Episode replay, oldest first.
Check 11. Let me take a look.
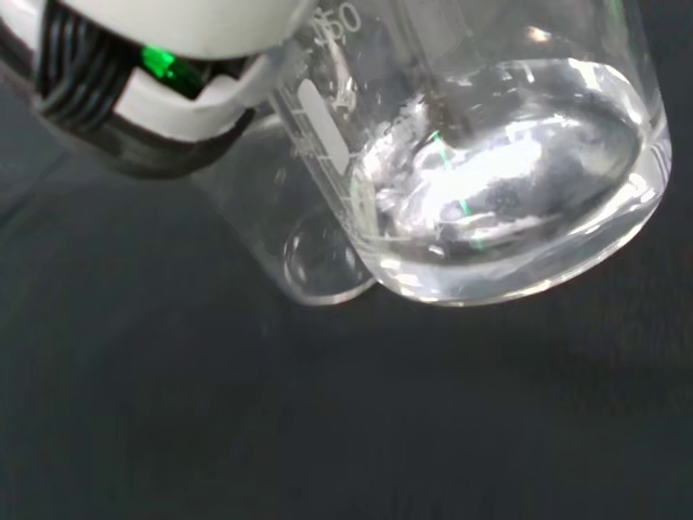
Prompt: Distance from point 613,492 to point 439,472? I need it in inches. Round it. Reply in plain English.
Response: The distance of point 439,472 from point 613,492 is about 2 inches.

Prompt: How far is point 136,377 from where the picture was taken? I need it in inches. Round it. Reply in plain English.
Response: Seen from the camera, point 136,377 lies at a depth of 12 inches.

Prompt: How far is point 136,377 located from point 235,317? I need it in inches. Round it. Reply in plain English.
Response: The straight-line distance between point 136,377 and point 235,317 is 2 inches.

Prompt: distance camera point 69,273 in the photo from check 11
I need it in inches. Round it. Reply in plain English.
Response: From where the picture was taken, point 69,273 in the photo from check 11 is about 15 inches away.

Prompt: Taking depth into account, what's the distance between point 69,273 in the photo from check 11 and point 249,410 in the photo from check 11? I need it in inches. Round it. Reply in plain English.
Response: A straight line from point 69,273 in the photo from check 11 to point 249,410 in the photo from check 11 would be 6 inches long.

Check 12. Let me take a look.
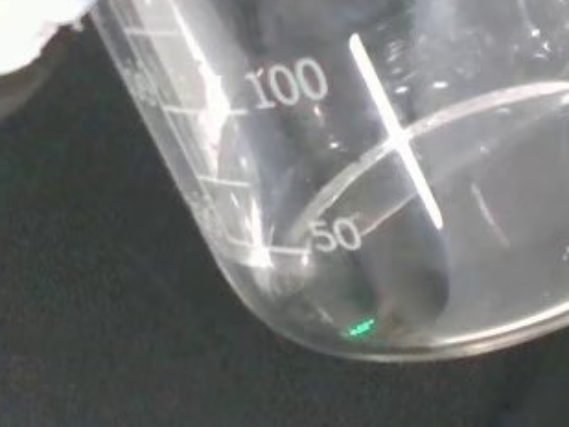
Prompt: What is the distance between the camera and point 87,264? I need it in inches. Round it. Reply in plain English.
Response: The estimated depth of point 87,264 from the camera is 10 inches.

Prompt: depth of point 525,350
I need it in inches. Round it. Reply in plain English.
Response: In this image, the depth of point 525,350 is roughly 12 inches.

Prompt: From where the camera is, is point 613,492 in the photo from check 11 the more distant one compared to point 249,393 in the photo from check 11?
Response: No.

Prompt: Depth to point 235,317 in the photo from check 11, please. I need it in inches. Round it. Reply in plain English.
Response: Measured from the camera, point 235,317 in the photo from check 11 is 12 inches away.

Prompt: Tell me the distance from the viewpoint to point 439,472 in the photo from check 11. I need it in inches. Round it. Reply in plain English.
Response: From where the picture was taken, point 439,472 in the photo from check 11 is about 9 inches away.

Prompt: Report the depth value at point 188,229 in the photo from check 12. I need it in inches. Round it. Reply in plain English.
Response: The distance from the camera to point 188,229 in the photo from check 12 is 11 inches.

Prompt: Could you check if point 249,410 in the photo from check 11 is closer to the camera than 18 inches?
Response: Yes.

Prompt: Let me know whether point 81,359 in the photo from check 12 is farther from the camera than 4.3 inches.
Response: Yes.

